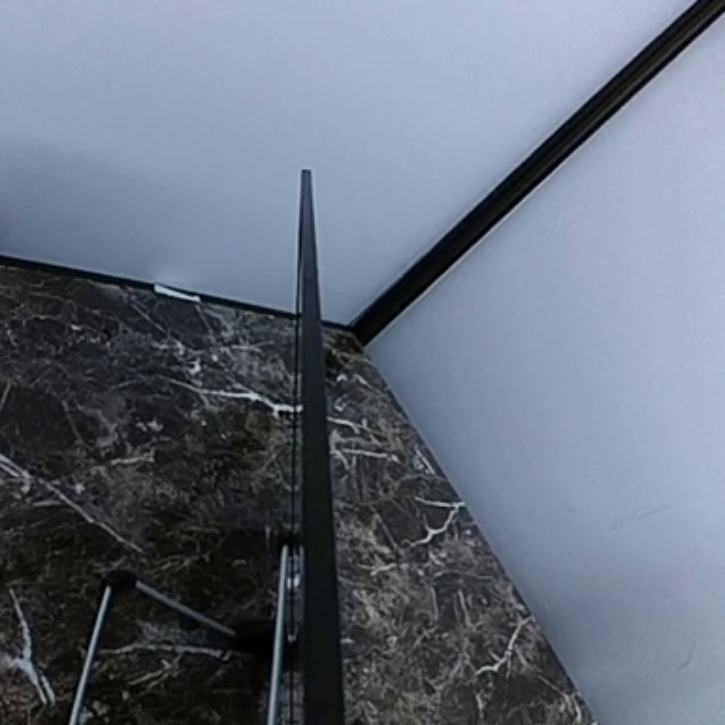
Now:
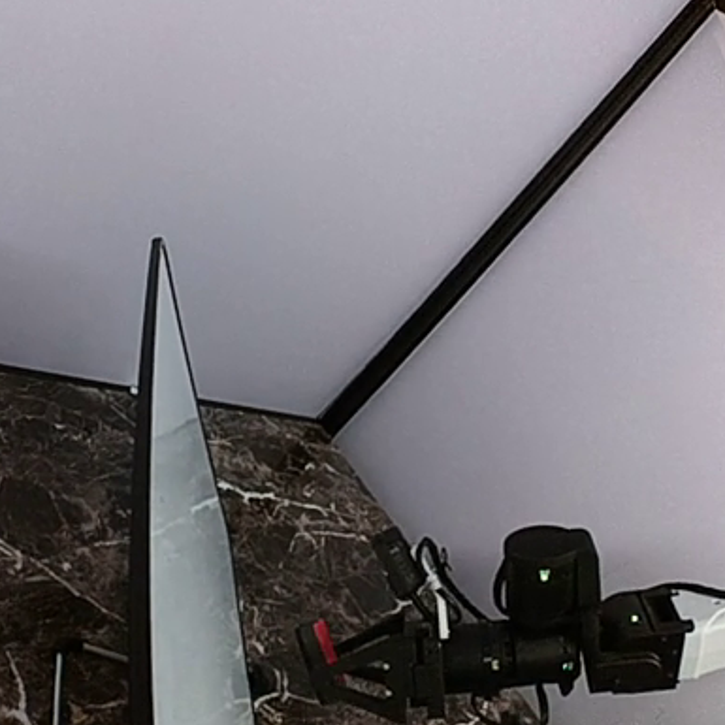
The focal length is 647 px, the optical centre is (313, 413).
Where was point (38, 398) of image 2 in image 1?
[53, 295]
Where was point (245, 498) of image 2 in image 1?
[275, 410]
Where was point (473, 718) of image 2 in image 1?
[499, 660]
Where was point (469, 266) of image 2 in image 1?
[522, 178]
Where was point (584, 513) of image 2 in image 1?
[625, 450]
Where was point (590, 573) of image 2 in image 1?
moved
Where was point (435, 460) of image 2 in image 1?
[472, 379]
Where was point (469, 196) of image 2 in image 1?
[530, 104]
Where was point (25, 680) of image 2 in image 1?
[30, 624]
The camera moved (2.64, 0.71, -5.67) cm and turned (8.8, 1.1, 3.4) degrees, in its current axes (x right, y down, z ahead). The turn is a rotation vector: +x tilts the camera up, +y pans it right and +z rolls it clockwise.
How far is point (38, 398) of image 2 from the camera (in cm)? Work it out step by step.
Same point in image 1: (53, 295)
Lens distortion: too large to triangulate
Depth by eye ≈ 58.7 cm
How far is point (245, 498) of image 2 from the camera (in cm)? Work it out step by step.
Same point in image 1: (275, 410)
Lens distortion: small
Corrected for the turn = (275, 410) rotated by (-8.8, -1.1, -3.4) degrees = (265, 513)
Shift in x = 265 − 245 = 20 px
Pixels from centre = 265 − 313 = -48 px
Depth = (focal length × move right − pixels from centre × move ahead) / shift = (647 × 2.64 − (-48) × (-5.67)) / 20 = (1708.08 − 272.16) / 20 = 1435.92 / 20 = 71.8 cm
